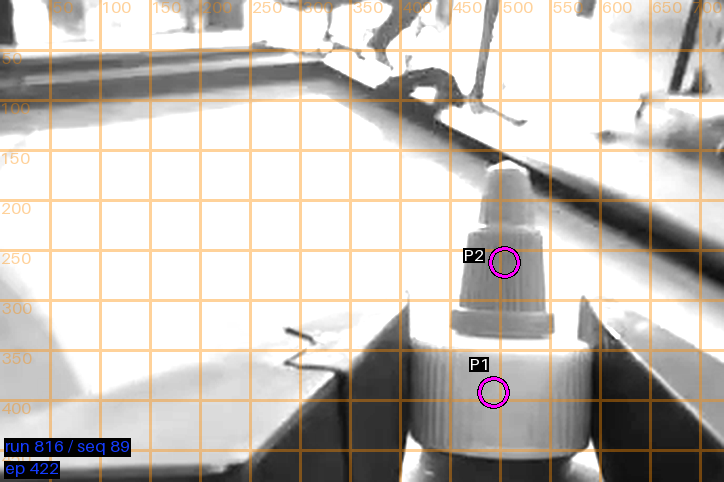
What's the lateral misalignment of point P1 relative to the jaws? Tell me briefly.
About 0.3 cm to the left, I think.
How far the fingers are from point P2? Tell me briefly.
The gap is 1.5 cm.
